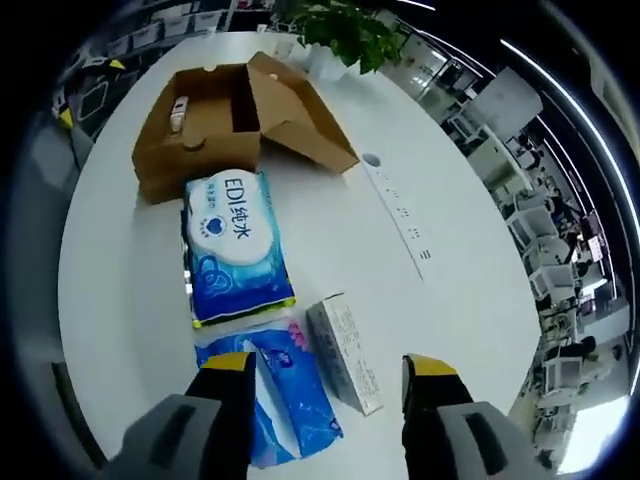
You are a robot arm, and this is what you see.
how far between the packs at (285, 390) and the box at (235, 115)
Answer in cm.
Around 43.2 cm.
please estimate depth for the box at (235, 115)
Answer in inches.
Around 12.0 in.
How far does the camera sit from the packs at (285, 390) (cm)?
Around 13.9 cm.
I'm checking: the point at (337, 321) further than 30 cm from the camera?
No.
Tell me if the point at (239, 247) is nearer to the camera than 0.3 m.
Yes.
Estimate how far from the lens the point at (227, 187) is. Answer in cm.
Around 18.1 cm.
